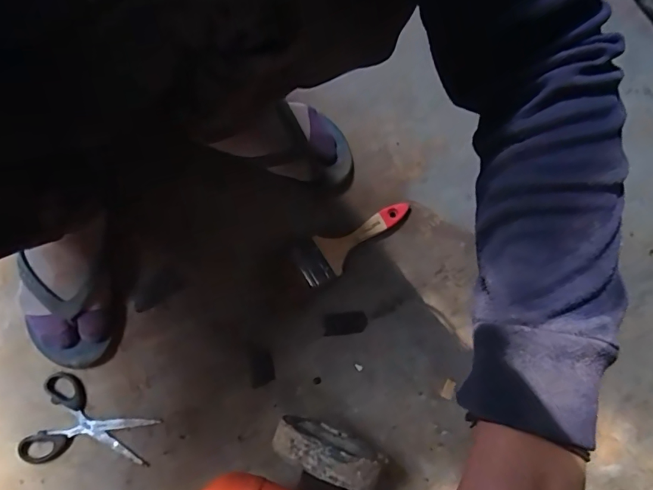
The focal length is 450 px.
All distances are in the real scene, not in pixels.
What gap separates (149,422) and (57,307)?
0.17 metres

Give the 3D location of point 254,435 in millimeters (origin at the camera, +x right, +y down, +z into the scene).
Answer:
(-81, 217, 514)

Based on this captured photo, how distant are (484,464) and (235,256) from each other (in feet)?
1.34

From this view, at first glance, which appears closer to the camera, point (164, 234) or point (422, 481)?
point (422, 481)

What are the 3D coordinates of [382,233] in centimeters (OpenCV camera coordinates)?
(7.2, -1.4, 56.8)

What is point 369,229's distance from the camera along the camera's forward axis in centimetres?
56.9

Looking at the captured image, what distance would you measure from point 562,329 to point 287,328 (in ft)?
1.25

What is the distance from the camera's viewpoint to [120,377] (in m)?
0.54

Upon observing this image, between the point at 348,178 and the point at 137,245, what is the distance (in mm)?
279

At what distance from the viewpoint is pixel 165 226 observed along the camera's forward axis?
0.56 m

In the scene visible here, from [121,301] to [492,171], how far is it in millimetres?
466

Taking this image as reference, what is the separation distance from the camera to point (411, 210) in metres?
0.58

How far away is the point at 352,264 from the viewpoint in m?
0.56

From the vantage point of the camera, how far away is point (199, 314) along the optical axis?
55.4cm

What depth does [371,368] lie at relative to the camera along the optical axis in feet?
1.76

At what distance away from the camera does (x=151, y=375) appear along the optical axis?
536 millimetres

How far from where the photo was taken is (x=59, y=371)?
1.763ft

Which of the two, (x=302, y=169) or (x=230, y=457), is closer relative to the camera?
(x=230, y=457)

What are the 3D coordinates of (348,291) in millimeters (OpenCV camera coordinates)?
(27, 58, 554)

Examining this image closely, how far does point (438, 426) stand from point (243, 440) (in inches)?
8.84
